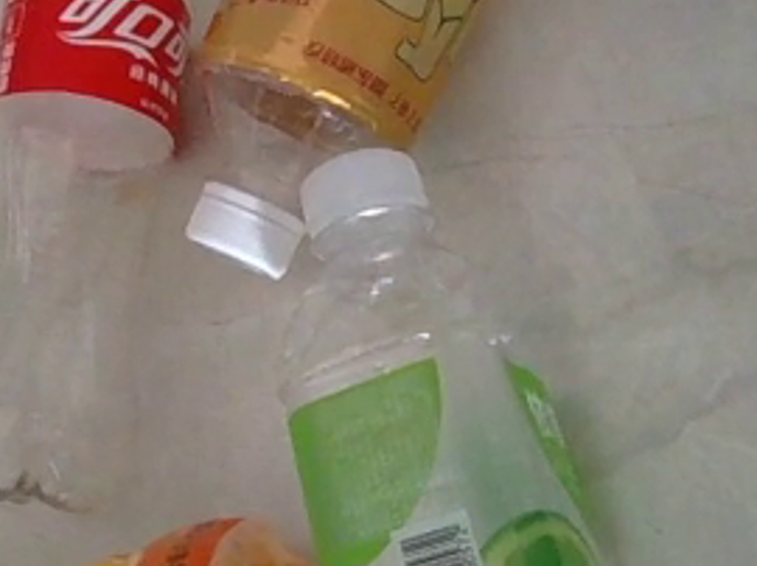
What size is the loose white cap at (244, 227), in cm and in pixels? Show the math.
True size ≈ 3.0 cm
Endpoints: (197, 204), (292, 252)
Size in pixels = √((292 - 197)² + (252 - 204)²) = 106 px
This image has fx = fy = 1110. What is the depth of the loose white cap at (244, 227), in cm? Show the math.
Depth = focal length × true size / size in pixels = 1110 × 3.0 / 106 = 31.4 cm
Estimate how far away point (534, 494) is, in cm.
22.6
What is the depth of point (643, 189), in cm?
28.5
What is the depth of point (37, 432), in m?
0.306
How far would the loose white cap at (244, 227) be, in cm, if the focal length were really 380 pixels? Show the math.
Depth = focal length × true size / size in pixels = 380 × 3.0 / 106 = 10.8 cm
